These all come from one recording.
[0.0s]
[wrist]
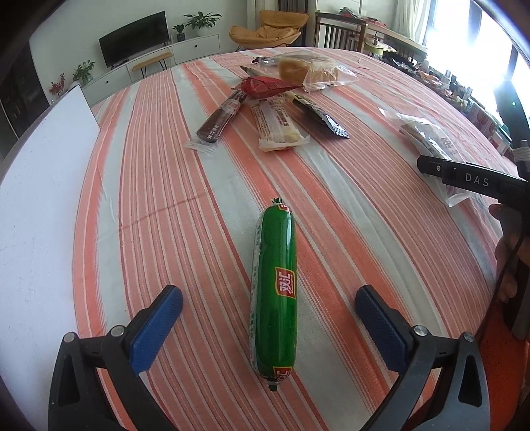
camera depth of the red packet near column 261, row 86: 6.7 in
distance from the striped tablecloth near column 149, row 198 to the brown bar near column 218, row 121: 3.9 in
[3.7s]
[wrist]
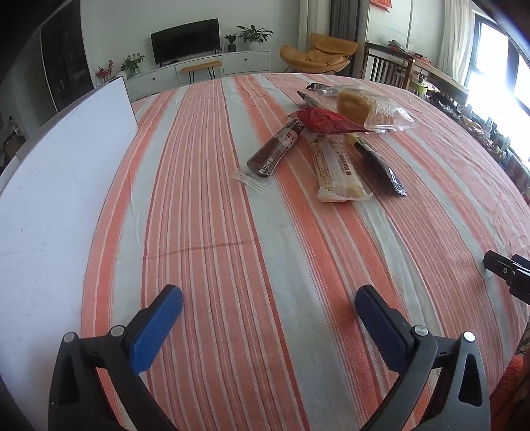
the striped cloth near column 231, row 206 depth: 6.1 in
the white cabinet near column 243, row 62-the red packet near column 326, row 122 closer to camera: the red packet
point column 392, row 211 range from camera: 6.0 in
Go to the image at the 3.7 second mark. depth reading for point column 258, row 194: 6.3 in
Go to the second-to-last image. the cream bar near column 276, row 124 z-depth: 6.6 in
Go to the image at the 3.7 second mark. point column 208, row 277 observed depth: 4.8 in
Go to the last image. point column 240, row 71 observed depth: 79.7 in
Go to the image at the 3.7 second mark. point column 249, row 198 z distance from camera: 6.2 in
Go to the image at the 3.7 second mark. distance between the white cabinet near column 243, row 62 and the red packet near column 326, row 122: 106.4 in
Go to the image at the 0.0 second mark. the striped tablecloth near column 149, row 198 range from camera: 5.9 in
